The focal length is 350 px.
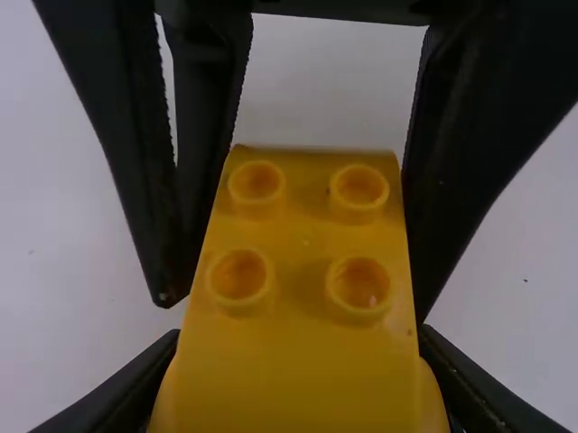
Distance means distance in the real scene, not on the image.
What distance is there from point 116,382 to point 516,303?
110mm

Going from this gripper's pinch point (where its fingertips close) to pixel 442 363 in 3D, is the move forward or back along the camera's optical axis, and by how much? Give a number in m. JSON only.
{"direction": "back", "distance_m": 0.029}

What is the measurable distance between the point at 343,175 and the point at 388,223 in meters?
0.012

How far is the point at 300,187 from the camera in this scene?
6.5 centimetres

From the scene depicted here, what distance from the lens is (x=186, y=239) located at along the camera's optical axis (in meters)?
0.083

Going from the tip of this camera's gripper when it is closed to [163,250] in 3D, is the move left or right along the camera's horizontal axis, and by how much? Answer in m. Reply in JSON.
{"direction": "left", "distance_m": 0.028}

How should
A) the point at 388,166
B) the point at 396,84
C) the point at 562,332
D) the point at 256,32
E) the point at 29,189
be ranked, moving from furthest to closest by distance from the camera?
the point at 256,32, the point at 396,84, the point at 29,189, the point at 562,332, the point at 388,166

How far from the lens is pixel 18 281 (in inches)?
4.49

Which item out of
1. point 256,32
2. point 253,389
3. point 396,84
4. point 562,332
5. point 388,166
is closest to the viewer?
point 253,389

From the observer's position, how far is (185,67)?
8.7cm

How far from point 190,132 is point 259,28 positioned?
0.137 meters

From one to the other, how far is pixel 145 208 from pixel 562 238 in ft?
0.434

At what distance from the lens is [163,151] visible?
67 millimetres

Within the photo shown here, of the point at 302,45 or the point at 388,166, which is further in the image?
the point at 302,45

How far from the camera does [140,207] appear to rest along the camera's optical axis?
6.6cm

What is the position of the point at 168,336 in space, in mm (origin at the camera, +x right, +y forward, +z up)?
(-28, 76, -25)

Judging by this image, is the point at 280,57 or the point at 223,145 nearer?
the point at 223,145

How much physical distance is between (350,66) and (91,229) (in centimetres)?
13.7

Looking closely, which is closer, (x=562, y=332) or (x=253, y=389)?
(x=253, y=389)

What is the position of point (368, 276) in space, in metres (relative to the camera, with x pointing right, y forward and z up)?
(0.011, 0.054, -0.009)

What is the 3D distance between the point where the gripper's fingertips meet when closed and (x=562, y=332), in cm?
7.9

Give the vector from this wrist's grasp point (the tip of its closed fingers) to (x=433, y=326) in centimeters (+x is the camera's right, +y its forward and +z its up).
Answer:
(4.1, 1.0, 0.3)

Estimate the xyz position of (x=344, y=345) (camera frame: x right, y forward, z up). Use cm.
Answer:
(0.7, 4.9, -1.8)

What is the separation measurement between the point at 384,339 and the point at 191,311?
0.095 ft

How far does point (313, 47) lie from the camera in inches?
7.24

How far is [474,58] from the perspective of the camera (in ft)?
0.147

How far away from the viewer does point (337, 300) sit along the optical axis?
0.050 metres
